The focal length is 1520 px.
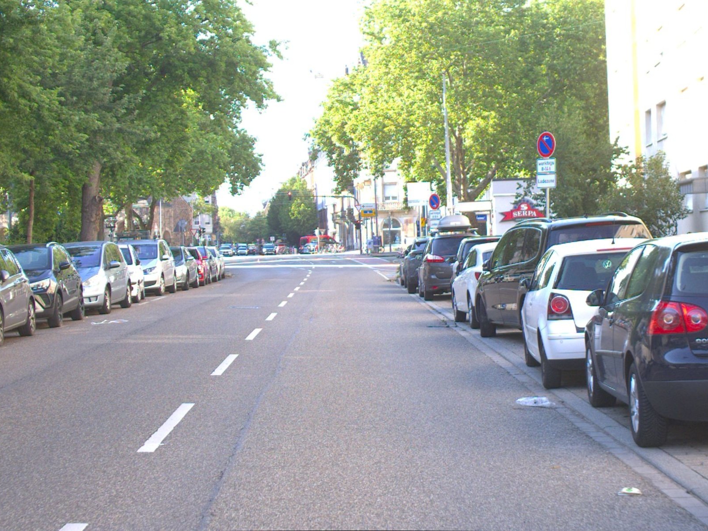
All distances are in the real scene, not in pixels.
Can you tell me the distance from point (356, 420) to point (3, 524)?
16.6 feet

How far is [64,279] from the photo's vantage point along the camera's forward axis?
28.0 m

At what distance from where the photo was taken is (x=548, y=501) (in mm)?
8683

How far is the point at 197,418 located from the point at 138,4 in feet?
153

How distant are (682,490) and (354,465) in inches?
84.6

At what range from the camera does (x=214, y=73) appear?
59218mm

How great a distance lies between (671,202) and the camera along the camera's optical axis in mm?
47061

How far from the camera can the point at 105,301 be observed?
32.7 m

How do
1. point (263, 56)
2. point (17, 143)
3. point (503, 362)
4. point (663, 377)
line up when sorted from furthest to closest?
1. point (263, 56)
2. point (17, 143)
3. point (503, 362)
4. point (663, 377)

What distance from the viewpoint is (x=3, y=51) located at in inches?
1473

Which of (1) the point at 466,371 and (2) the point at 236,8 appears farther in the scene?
(2) the point at 236,8

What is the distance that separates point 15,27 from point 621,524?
30.5m

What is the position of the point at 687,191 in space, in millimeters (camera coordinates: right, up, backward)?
(10317, 2265, -46970)

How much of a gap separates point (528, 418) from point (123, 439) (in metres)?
3.48

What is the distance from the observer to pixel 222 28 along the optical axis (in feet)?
189

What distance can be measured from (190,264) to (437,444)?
38.7m

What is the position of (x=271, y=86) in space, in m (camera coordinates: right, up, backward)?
(-3.23, 6.91, -59.08)

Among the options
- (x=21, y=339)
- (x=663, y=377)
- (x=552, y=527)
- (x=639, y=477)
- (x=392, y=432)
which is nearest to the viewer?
(x=552, y=527)

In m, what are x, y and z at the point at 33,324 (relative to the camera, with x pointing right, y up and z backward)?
(-5.38, -0.98, -25.40)

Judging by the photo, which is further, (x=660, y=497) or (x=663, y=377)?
(x=663, y=377)

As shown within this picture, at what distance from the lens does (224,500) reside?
8684mm

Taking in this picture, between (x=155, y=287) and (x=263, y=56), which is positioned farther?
(x=263, y=56)

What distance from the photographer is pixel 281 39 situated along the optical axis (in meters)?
61.5
